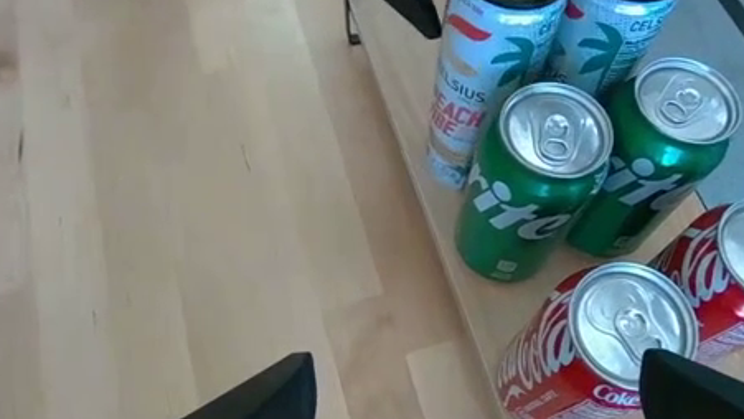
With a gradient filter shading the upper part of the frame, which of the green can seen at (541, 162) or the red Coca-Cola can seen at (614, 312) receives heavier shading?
the green can
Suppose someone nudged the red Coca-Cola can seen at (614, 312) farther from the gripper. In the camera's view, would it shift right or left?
right
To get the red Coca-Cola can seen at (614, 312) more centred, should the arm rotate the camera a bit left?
no
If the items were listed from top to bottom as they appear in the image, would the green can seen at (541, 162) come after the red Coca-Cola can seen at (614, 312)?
no
